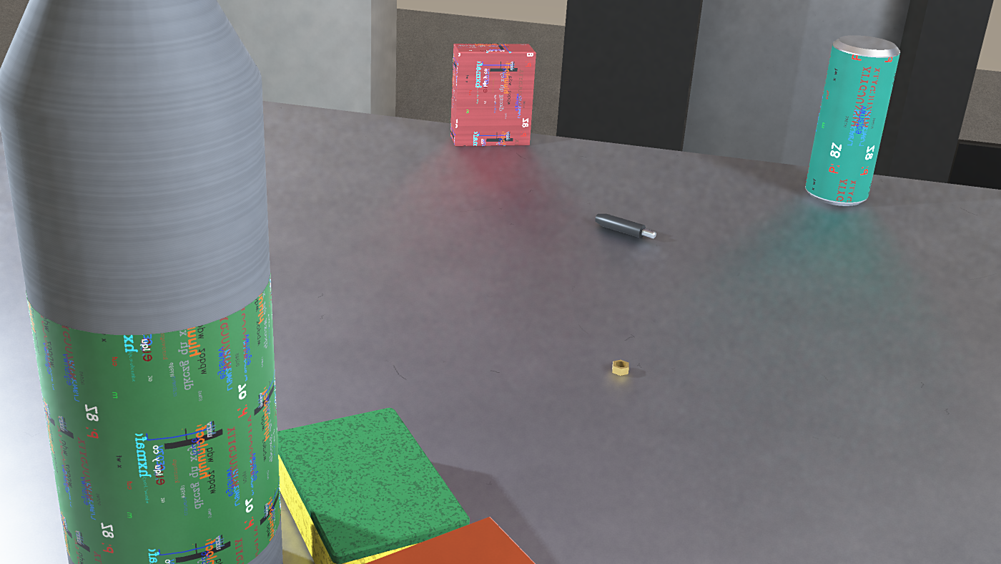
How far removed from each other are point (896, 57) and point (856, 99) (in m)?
0.044

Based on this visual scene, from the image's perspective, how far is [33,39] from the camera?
0.351 meters

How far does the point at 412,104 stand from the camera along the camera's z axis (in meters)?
4.009

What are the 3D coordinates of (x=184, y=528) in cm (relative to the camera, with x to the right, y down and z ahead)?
(-12.0, 9.4, 42.1)

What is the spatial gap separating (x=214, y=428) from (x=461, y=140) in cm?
63.4

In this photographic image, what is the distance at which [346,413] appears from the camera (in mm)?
619

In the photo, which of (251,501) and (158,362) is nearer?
(158,362)

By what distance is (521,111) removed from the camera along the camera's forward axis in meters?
1.011

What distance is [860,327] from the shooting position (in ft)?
2.440

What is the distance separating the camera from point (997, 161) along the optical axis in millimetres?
3036

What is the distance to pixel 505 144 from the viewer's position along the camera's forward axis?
3.354 ft

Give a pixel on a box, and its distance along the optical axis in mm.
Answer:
[492,94], 998 mm

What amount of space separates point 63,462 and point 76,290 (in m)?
0.081

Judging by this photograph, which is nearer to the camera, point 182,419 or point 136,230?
point 136,230

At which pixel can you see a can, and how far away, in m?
(851,119), 0.899 m

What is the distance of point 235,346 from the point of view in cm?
40.3

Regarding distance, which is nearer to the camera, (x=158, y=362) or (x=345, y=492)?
(x=158, y=362)

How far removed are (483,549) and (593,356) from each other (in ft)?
0.930

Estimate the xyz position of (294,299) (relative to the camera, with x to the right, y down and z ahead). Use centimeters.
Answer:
(-13.7, 1.2, 73.5)
